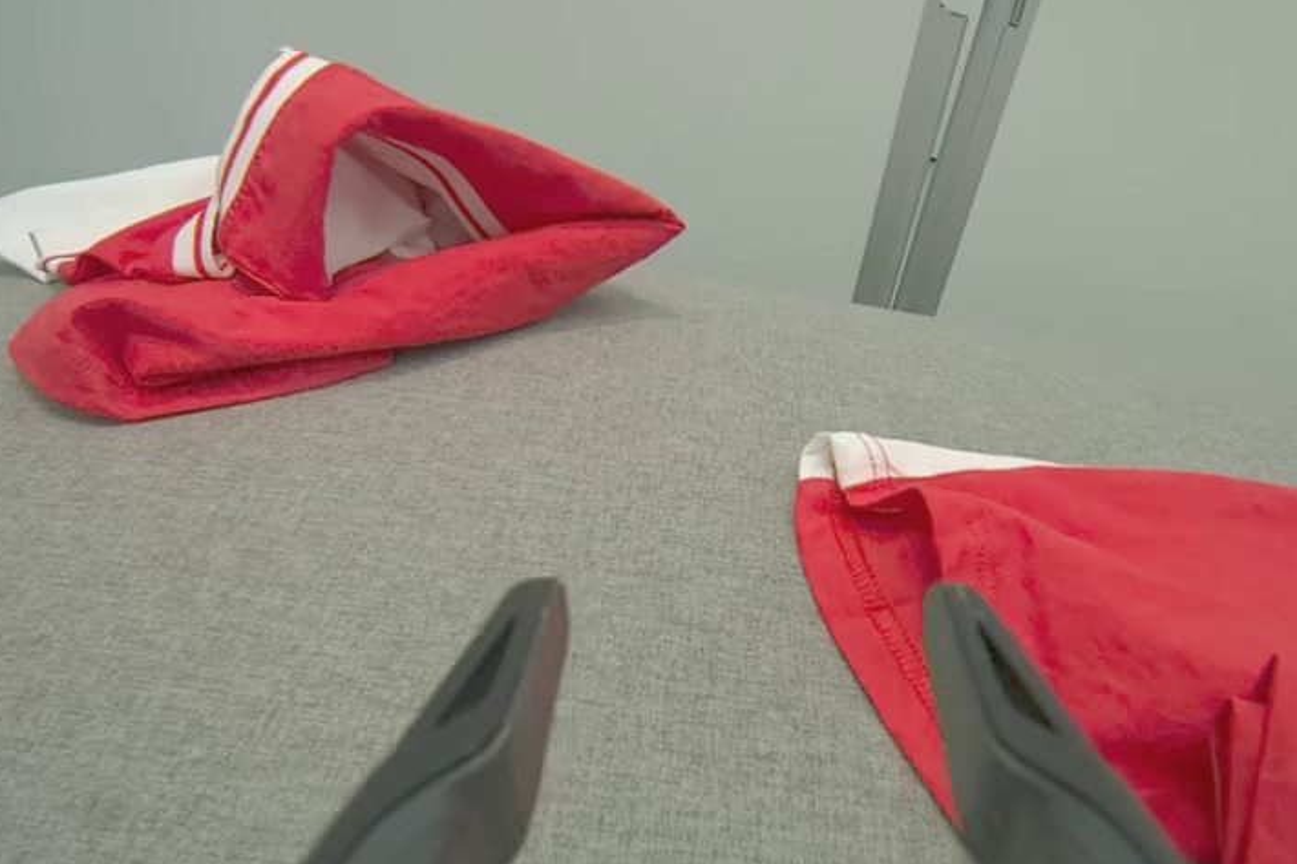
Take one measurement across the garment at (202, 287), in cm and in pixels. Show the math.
True span ≈ 17.4 cm
Endpoints: (24, 374), (515, 135)
Span in pixels = sqrt((515 - 24)^2 + (374 - 135)^2) = 546 px
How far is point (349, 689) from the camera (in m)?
0.20
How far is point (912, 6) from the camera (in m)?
0.61
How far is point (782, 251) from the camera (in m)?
0.72
